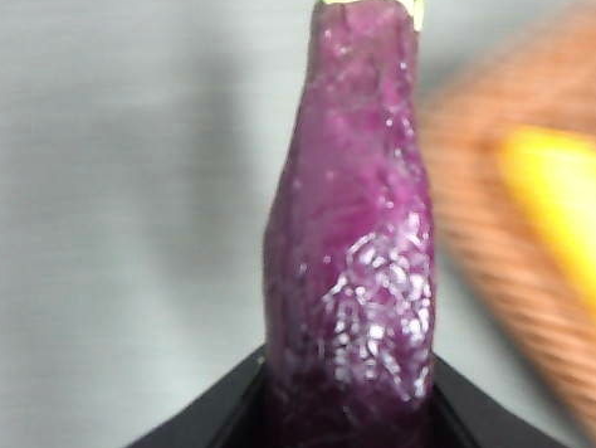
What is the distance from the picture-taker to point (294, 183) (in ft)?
0.293

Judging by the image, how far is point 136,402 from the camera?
0.262 metres

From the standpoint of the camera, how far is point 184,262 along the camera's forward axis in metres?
0.285

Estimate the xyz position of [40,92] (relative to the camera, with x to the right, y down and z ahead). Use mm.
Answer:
(-126, -65, 297)

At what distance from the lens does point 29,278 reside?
269 mm

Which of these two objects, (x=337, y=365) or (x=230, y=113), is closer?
(x=337, y=365)

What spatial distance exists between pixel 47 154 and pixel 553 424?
296 mm

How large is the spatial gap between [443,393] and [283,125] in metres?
0.246

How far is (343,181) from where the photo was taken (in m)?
0.086

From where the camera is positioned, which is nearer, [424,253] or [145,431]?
[424,253]

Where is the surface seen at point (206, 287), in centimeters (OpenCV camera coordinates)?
(-4.5, 3.1, 28.4)

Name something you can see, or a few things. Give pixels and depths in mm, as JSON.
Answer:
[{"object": "long dark purple eggplant", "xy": [352, 269], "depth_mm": 82}]

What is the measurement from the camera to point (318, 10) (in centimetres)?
10.6

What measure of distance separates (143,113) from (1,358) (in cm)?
13.3

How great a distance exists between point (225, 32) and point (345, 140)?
0.862 feet

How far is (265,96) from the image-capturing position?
32.3 centimetres

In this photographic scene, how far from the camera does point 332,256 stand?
0.270 ft

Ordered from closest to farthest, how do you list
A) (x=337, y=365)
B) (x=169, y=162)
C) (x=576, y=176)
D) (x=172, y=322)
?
1. (x=337, y=365)
2. (x=576, y=176)
3. (x=172, y=322)
4. (x=169, y=162)
